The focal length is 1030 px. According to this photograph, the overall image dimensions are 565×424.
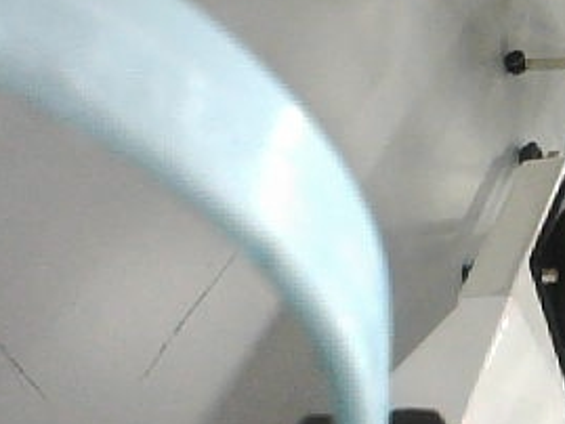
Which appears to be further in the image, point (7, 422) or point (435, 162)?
point (435, 162)

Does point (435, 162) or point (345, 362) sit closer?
point (345, 362)

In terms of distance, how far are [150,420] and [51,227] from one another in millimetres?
305

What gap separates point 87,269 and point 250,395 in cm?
38.3

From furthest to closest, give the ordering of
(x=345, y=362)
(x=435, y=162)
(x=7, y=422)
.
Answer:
1. (x=435, y=162)
2. (x=7, y=422)
3. (x=345, y=362)

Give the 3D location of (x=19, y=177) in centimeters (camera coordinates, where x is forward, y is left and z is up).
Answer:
(126.4, 31.0, 4.0)

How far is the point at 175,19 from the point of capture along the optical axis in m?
0.088

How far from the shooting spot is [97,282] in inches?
53.07

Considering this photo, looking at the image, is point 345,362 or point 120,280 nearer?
point 345,362

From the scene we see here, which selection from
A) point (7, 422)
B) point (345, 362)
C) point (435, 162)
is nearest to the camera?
point (345, 362)

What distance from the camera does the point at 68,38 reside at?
3.19 inches

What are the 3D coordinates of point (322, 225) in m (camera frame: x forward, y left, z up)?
(0.092, -0.004, -0.001)

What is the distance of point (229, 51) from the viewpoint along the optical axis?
0.091 metres

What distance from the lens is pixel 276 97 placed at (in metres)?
0.093

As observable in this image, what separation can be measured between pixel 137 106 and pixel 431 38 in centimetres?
218.9

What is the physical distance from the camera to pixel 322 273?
0.090 m

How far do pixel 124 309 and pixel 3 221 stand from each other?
221 mm

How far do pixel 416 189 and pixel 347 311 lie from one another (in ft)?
6.604

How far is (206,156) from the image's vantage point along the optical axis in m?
0.082

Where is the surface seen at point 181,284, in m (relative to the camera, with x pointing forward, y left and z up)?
(1.480, 0.142, -0.104)

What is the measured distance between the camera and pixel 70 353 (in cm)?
129.9

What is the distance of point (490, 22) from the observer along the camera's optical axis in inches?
97.57
